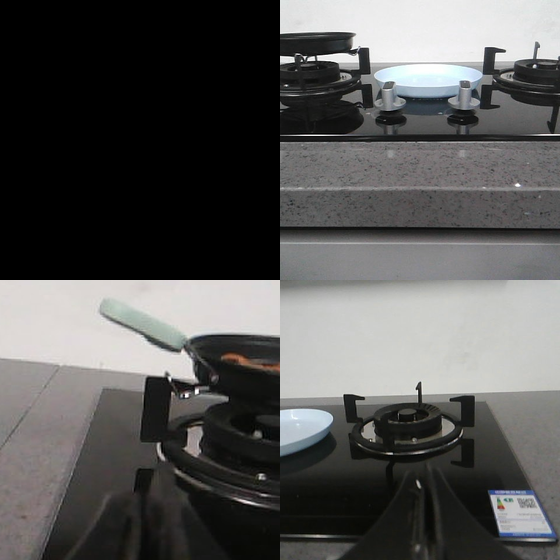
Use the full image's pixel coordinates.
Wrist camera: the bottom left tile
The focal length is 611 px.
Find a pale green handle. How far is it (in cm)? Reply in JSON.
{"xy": [140, 325], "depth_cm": 39.2}
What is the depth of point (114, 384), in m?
0.69
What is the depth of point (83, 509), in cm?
37.4
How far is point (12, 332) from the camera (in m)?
0.73
